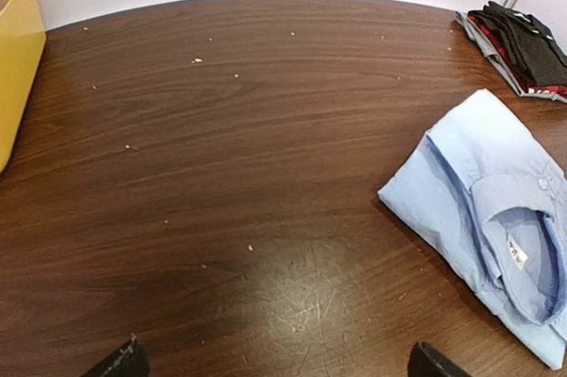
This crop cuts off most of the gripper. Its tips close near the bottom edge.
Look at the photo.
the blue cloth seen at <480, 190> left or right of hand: right
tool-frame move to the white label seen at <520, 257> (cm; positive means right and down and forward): 21.4, 4.8, 11.6
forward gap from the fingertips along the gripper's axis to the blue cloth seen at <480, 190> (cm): 15.1
